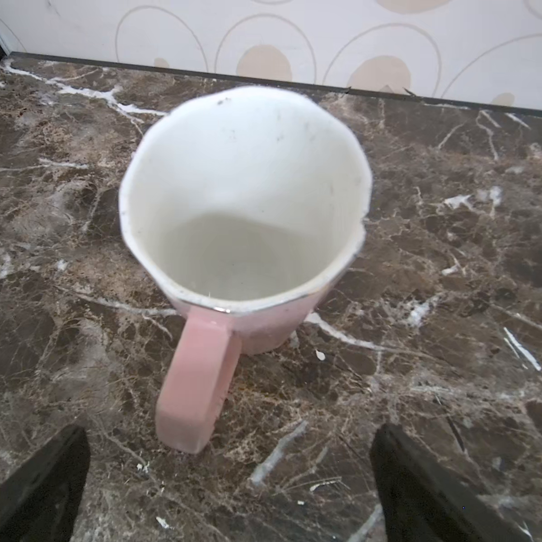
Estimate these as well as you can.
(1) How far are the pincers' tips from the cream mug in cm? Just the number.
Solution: 9.5
